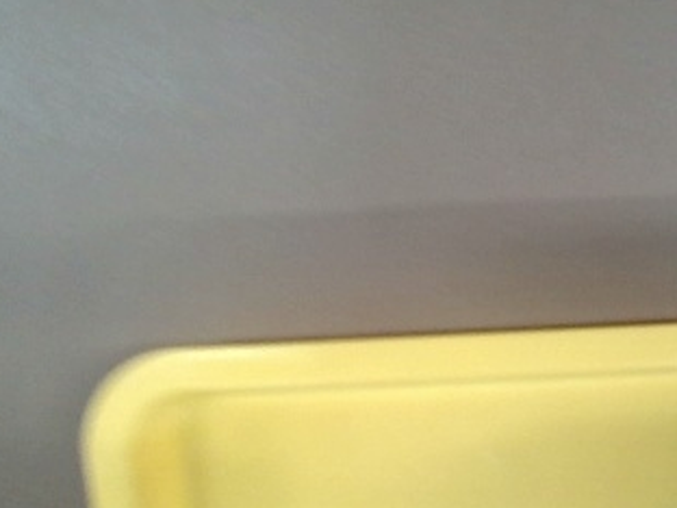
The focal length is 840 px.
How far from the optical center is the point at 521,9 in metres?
0.287

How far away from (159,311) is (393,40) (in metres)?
0.126

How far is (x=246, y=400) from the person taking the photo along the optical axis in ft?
1.031

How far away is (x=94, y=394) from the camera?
0.322 m

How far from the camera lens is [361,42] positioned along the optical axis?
295 millimetres

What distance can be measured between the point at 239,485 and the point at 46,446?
0.238 feet

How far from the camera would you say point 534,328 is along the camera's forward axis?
11.77 inches

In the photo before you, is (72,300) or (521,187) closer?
(521,187)

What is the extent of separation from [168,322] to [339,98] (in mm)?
101

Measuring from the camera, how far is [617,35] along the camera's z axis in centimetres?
28.3

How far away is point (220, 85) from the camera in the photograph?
30.3cm

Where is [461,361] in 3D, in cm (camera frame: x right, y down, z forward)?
(4.1, 3.6, 27.6)

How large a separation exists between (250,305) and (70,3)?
116 millimetres

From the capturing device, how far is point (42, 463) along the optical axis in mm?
328

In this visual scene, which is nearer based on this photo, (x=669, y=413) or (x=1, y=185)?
(x=669, y=413)

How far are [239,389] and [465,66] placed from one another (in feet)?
0.460

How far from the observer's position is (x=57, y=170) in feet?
1.027

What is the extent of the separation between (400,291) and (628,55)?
0.374 ft

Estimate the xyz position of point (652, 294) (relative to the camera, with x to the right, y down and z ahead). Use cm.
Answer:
(11.3, 1.4, 29.1)

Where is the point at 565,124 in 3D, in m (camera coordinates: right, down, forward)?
(0.079, -0.045, 0.289)
